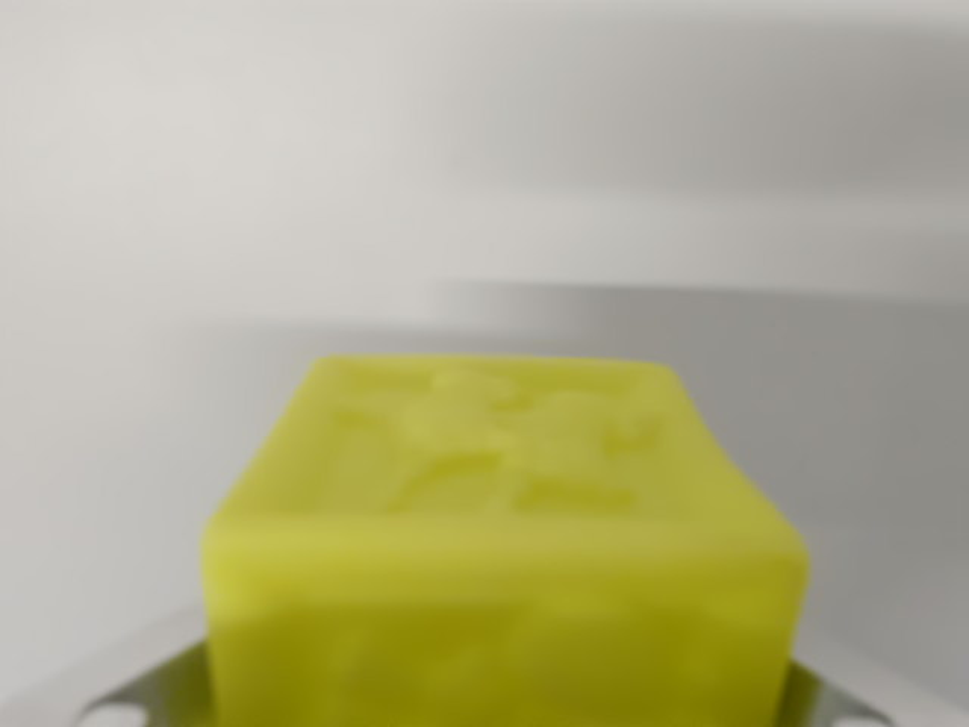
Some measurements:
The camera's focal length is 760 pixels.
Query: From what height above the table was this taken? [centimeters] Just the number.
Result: 16.9
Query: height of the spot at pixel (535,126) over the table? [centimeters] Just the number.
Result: 0.0
